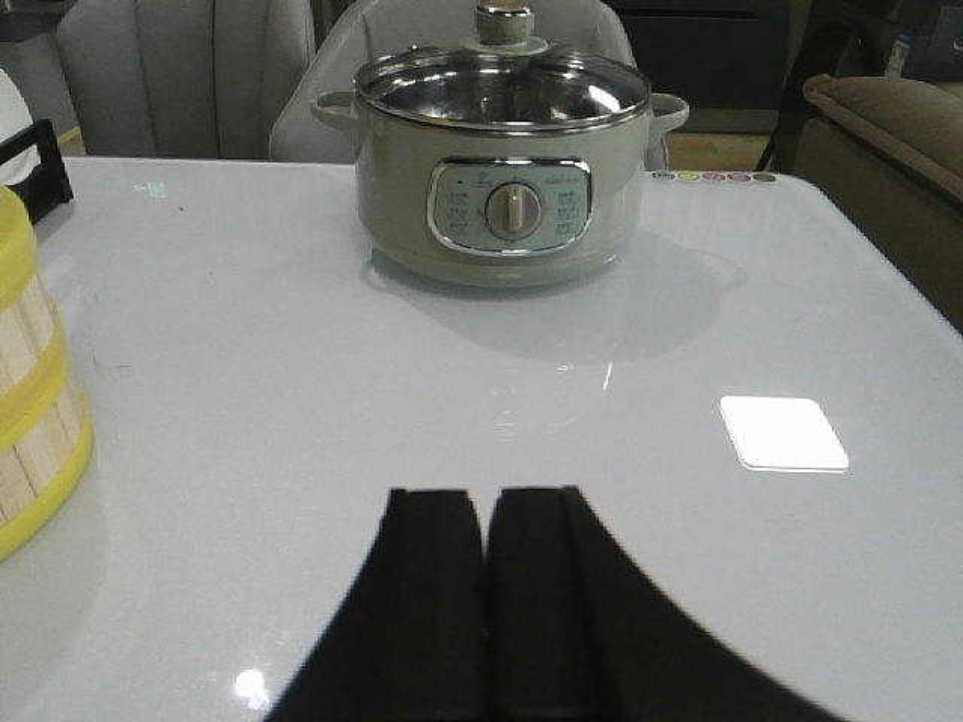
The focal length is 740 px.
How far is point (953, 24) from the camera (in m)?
1.528
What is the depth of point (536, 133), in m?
0.517
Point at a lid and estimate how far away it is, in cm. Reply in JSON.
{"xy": [527, 86], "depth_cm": 58.2}
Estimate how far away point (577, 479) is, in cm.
42.3
